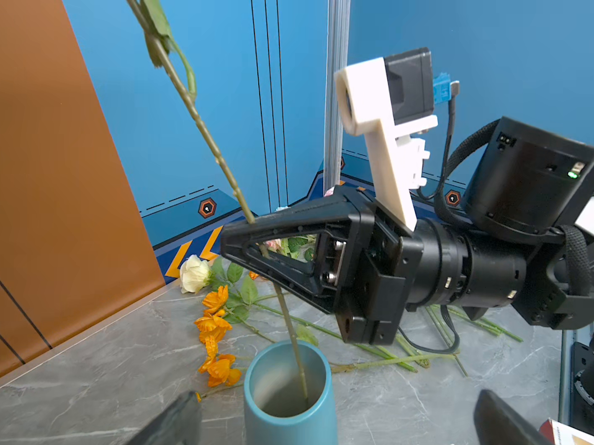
**Which direction along each gripper axis, and how far, to get the fingertips on the blue vase?**
left 1.3 inches / down 4.7 inches / forward 2.6 inches

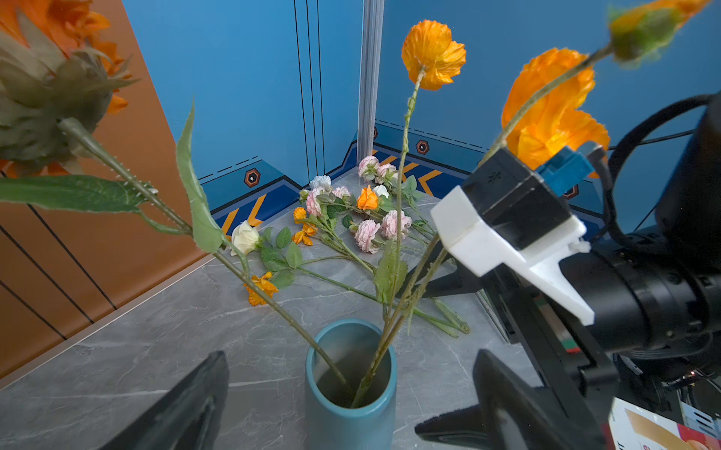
**Which direction along each gripper axis, and how far, to get the fingertips on the blue vase?**
left 0.3 inches / down 4.5 inches / forward 1.4 inches

